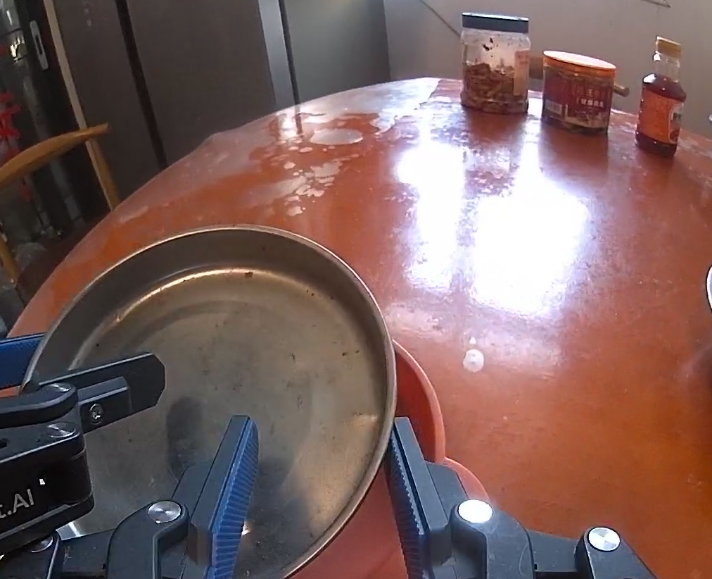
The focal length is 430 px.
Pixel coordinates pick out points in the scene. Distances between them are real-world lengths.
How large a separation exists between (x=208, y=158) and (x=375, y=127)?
7.91 inches

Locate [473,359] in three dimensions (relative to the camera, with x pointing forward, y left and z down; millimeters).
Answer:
(211, -59, 34)

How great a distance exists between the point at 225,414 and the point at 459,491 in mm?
87

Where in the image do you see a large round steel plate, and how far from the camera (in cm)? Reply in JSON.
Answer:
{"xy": [233, 384], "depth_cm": 14.8}

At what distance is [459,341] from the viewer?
22.1cm

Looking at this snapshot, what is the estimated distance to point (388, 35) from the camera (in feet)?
4.211

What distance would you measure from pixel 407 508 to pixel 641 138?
56.5 cm

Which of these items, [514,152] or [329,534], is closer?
[329,534]

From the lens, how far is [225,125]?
1.004m

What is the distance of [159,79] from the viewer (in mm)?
1002

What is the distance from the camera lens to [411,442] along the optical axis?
106mm

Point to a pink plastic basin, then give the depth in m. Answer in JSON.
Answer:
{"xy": [367, 567], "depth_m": 0.101}

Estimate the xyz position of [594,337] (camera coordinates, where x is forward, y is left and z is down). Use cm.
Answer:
(21.5, -13.4, 2.5)

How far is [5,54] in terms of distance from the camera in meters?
0.981

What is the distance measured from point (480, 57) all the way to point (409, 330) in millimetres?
449

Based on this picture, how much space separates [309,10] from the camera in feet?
2.942

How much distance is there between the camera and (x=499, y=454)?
16.8 centimetres

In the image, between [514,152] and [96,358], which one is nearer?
[96,358]

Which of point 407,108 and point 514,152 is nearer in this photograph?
point 514,152
